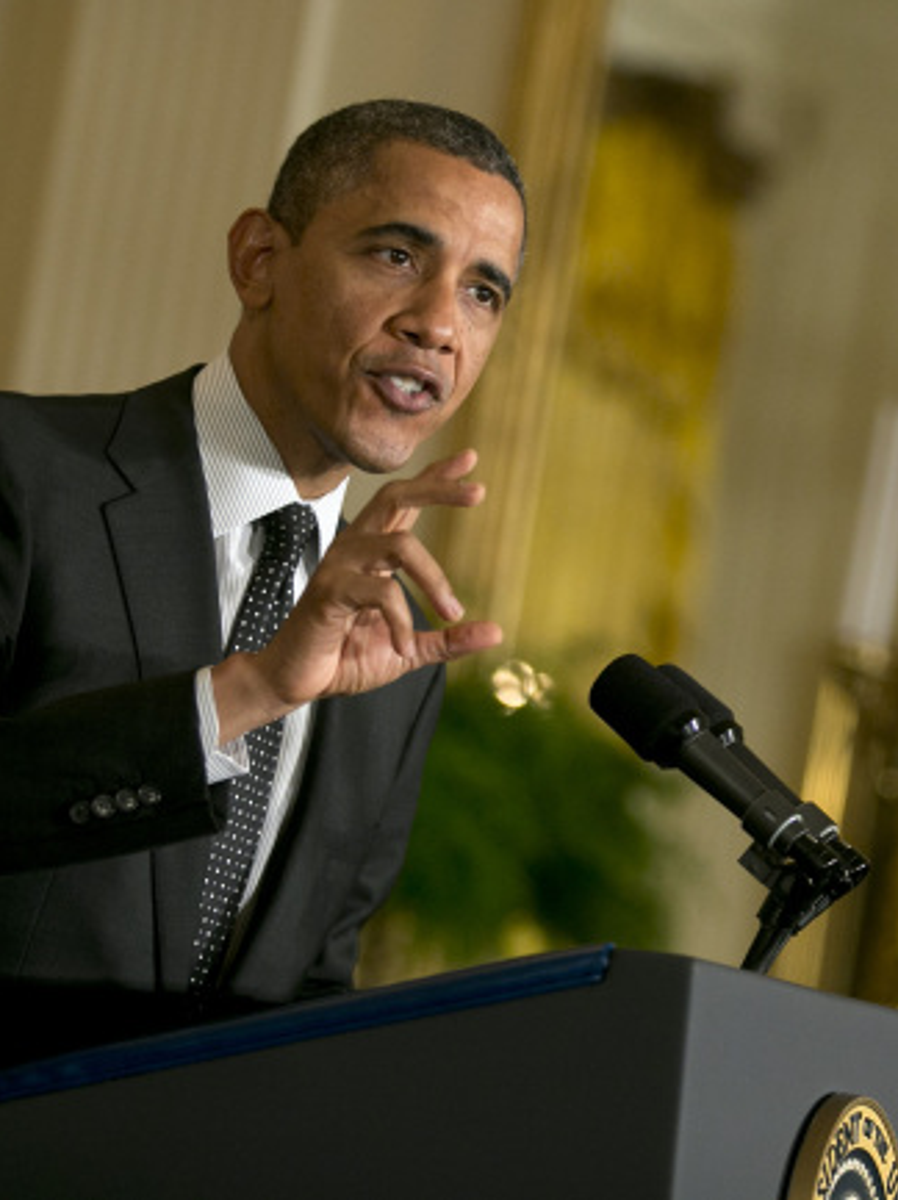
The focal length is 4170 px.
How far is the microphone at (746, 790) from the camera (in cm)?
254.7
